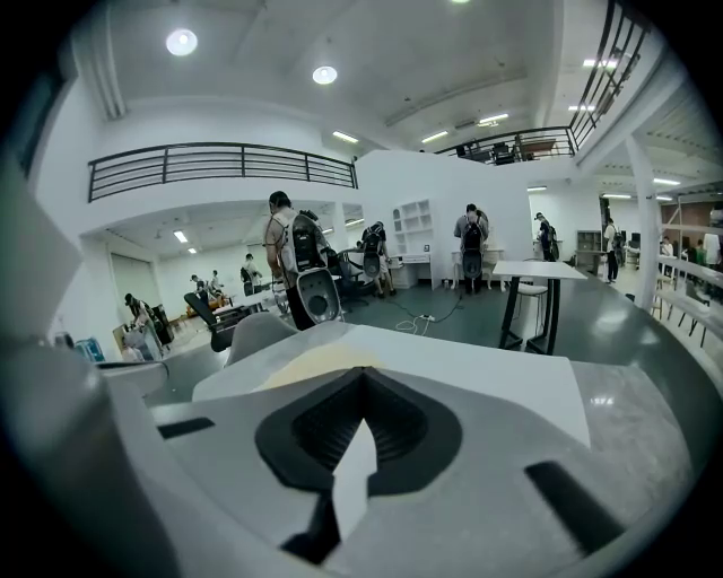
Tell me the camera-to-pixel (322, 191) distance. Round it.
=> The depth is 3.9 m.
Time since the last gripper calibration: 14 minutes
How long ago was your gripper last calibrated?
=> It was last calibrated 14 minutes ago.
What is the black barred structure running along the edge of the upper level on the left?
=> It is a metal railing.
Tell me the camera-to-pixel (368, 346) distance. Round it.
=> It's roughly 0.6 m from the lens.
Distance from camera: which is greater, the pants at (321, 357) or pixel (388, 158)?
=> Probably pixel (388, 158).
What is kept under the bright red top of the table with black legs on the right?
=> The top of that table is white, not red.
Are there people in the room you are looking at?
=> Yes, several people are in the room.
